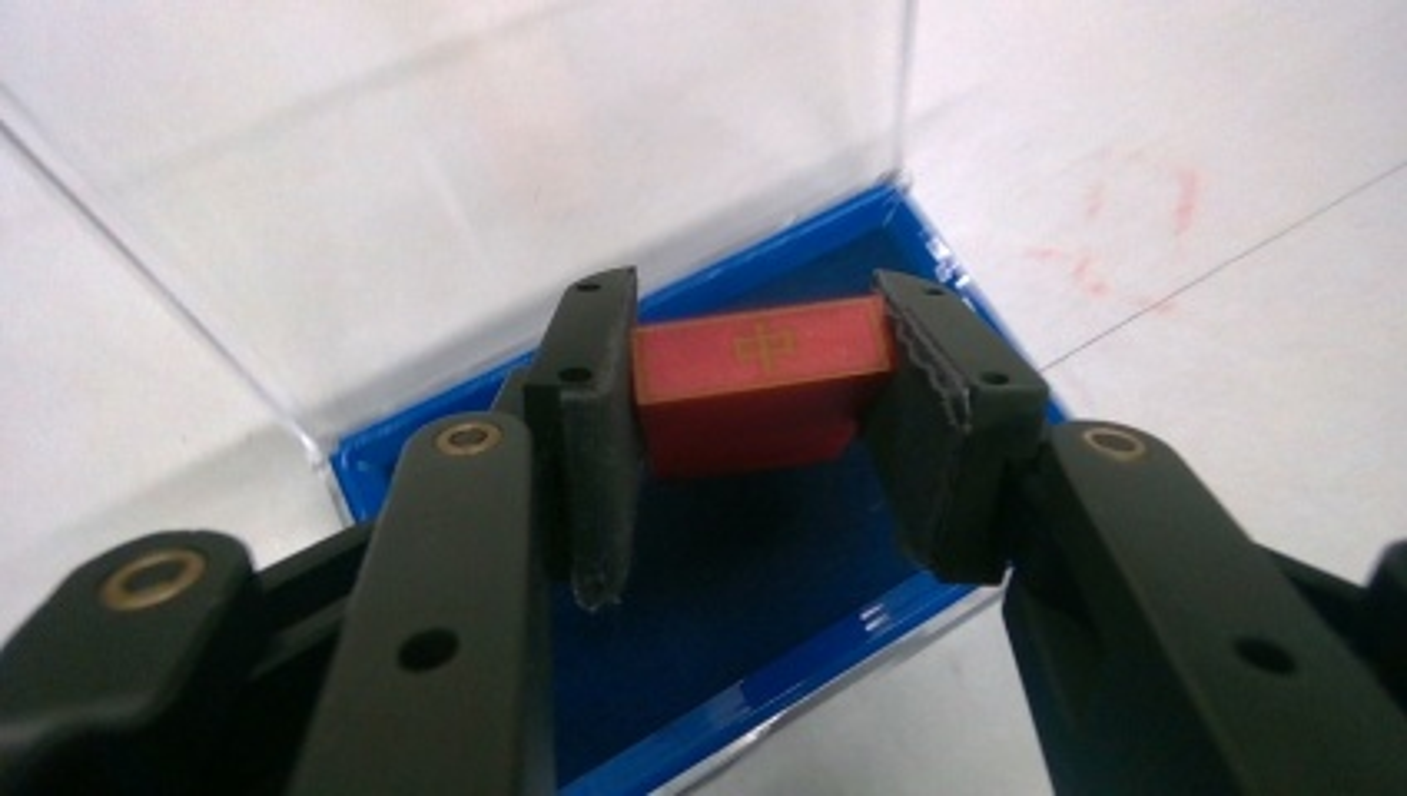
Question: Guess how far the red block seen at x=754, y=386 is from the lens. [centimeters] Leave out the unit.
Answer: 9.5

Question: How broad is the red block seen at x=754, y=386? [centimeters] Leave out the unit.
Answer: 3.3

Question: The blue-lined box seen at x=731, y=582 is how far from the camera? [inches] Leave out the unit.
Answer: 5.3

